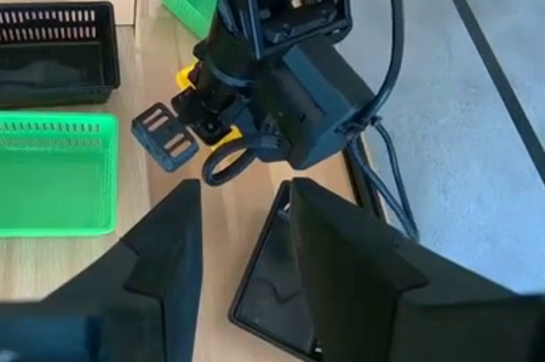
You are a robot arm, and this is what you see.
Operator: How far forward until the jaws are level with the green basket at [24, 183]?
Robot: 32.9 centimeters.
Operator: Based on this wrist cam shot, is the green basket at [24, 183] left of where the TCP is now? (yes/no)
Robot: Yes.
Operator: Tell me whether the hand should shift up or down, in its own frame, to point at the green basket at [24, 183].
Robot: Down.
